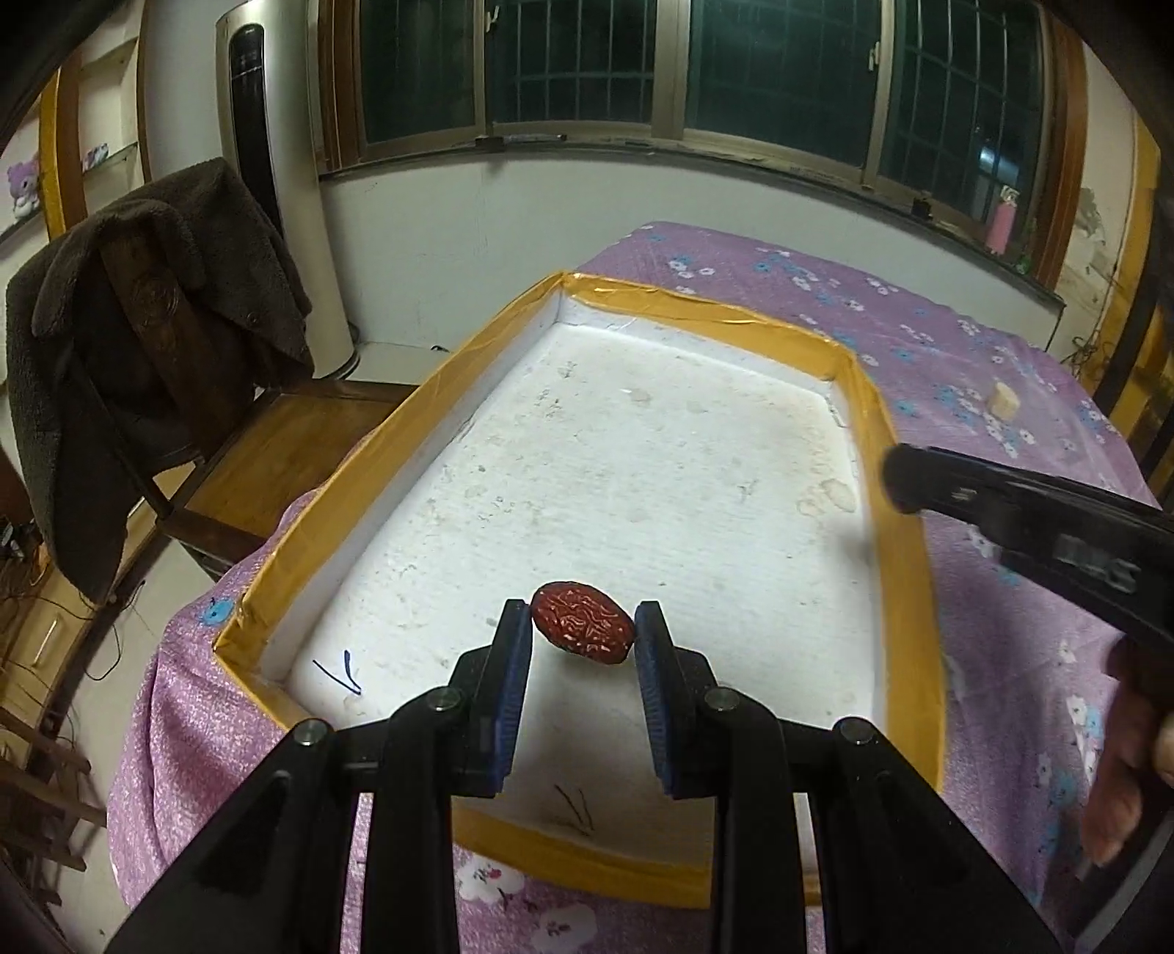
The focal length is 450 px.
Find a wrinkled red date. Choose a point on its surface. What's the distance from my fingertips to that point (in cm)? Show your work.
Where the fingertips would meet: at (581, 613), depth ≈ 13.1 cm
Wrinkled red date: at (577, 617), depth ≈ 11.2 cm
Forward = object depth - fingertip depth = 11.2 - 13.1 = -1.9 cm
Right of the fingertips ≈ -0.1 cm
Down from the fingertips ≈ -0.4 cm
Total distance = √(forward² + right² + down²) = √((-1.9)² + (-0.1)² + (-0.4)²) = 1.9 cm
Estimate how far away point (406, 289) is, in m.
1.57
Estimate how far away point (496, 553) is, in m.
0.18
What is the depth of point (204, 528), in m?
0.52
